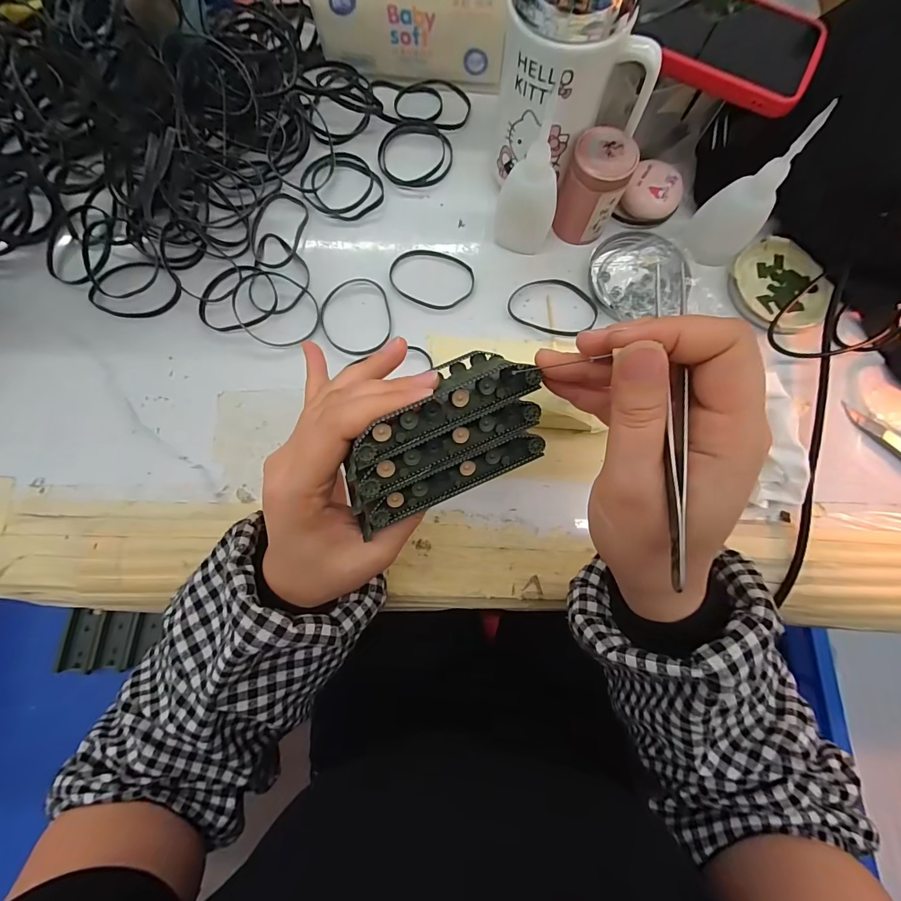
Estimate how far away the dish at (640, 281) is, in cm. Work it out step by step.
Edges: (588, 275), (690, 275)
Physical size ≈ 8.2 cm
Size in pixels = 690 - 588 = 102 px
Focal length ≈ 400 px
Depth = focal length × physical size / size in pixels = 400 × 8.2 / 102 = 32.2 cm
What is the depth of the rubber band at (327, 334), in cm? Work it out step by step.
Edges: (355, 277), (355, 360)
Physical size ≈ 6.5 cm
Size in pixels = 360 - 277 = 83 px
Depth = focal length × physical size / size in pixels = 400 × 6.5 / 83 = 31.3 cm
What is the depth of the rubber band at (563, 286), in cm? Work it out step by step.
Edges: (511, 294), (595, 323)
Physical size ≈ 7.1 cm
Size in pixels = √((595 - 511)² + (323 - 294)²) = 89 px
Depth = focal length × physical size / size in pixels = 400 × 7.1 / 89 = 31.9 cm
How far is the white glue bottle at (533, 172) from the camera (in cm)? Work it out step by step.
Edges: (556, 84), (527, 255)
Physical size ≈ 12.5 cm
Size in pixels = √((556 - 527)² + (255 - 84)²) = 173 px
Depth = focal length × physical size / size in pixels = 400 × 12.5 / 173 = 28.9 cm
